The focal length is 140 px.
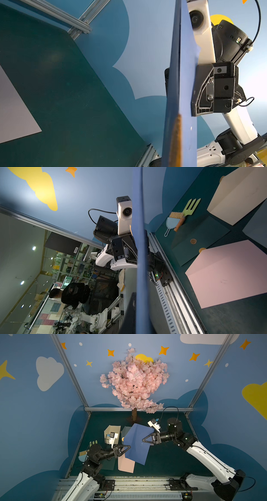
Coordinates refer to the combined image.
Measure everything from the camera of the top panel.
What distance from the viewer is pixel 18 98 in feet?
1.345

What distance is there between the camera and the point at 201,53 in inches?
7.58

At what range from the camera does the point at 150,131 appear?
2.574ft

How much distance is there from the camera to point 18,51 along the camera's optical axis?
508 millimetres

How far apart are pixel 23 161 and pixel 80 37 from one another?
648mm

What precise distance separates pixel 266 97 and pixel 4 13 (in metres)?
1.037

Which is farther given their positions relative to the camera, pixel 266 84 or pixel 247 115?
pixel 266 84

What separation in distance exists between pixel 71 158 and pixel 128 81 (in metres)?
0.467

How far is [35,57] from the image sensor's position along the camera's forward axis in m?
0.546

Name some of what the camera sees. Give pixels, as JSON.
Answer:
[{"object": "orange round seal", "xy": [176, 155]}, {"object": "envelope", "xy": [186, 72]}]

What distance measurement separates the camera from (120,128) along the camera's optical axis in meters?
0.658

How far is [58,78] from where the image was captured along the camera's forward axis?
56.2 centimetres

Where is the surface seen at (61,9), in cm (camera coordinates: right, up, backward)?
(-29.0, 28.5, -73.0)

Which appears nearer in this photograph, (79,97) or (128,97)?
(79,97)

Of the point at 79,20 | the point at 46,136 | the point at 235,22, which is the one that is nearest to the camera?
the point at 46,136

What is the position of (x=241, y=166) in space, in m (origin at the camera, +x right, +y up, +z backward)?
(0.364, -0.259, -0.401)

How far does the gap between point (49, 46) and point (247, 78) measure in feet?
2.758

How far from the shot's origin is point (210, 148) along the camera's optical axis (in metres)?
0.430
